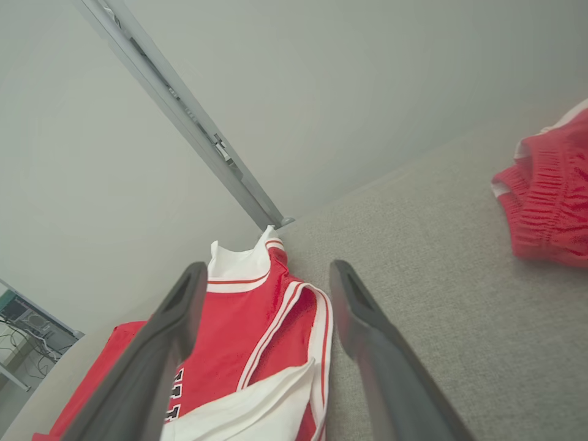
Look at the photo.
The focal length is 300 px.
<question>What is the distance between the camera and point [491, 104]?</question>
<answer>584 millimetres</answer>
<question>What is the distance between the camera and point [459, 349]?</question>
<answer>180 millimetres</answer>
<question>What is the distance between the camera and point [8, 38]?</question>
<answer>539 millimetres</answer>
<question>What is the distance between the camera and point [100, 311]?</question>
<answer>1028 millimetres</answer>
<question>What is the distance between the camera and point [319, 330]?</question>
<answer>235 millimetres</answer>
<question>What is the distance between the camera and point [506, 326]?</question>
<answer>177 millimetres</answer>
